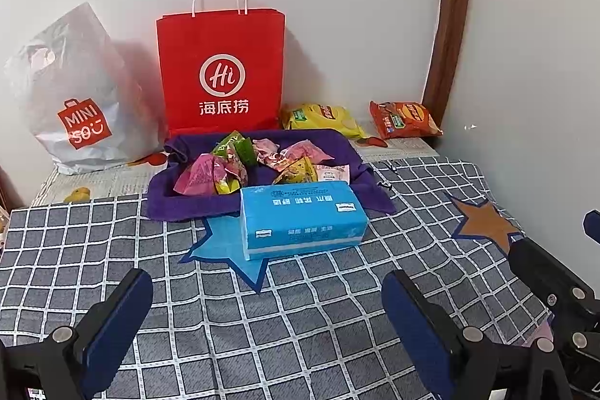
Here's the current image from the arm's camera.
(1) Looking at the picture, what's the actual width of the blue tissue pack at pixel <292, 219>, in mm? Return JSON.
Solution: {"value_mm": 91}
(2) How long does the blue tissue pack at pixel <292, 219> measure from end to end, in mm? Return JSON.
Solution: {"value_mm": 157}
(3) what is distance of the purple cloth at pixel <166, 204> to the camera
I need it in mm. Return JSON.
Solution: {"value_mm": 406}
